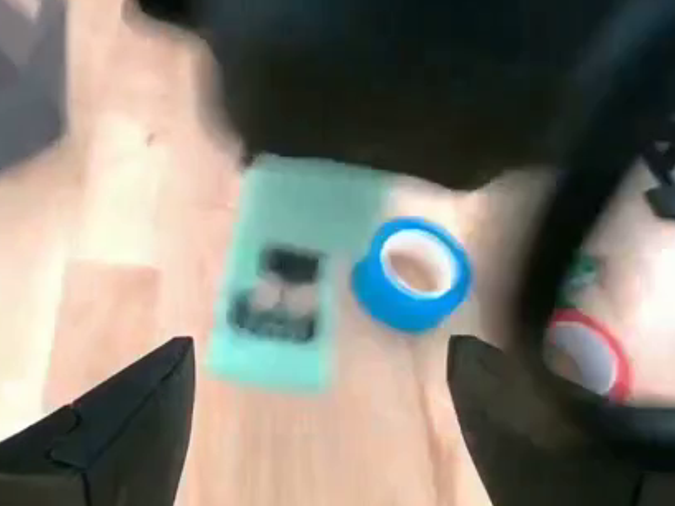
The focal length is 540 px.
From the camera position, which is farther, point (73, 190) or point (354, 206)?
point (73, 190)

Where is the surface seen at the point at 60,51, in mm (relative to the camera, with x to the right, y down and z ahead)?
(-143, -105, 261)

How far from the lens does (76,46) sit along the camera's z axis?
33.8cm

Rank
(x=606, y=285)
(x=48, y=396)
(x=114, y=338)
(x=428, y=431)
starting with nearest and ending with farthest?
(x=48, y=396)
(x=114, y=338)
(x=428, y=431)
(x=606, y=285)

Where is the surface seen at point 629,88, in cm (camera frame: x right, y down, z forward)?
(2.7, -1.6, 5.4)

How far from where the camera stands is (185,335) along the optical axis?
260mm

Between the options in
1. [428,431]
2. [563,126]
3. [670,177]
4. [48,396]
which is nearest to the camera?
[563,126]

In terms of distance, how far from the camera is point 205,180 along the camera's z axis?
31.3 cm

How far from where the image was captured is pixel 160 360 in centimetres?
8.9

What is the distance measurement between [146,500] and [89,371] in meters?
0.187

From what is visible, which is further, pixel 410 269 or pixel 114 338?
pixel 410 269

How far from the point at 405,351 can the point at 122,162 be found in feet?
0.635

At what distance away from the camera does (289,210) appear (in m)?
0.107

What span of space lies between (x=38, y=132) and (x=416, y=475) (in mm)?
268

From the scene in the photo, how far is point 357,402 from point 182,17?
0.207m

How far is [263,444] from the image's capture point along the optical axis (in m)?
0.245

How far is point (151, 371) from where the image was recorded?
0.083 meters

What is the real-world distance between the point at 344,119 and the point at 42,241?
25.5cm

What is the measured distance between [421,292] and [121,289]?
155 mm

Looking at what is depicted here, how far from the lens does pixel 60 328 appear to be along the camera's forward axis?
24.2 centimetres

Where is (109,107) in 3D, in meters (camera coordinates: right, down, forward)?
(-0.143, -0.091, 0.320)

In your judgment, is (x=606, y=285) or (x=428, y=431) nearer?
(x=428, y=431)

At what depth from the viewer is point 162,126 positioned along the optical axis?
0.324 meters
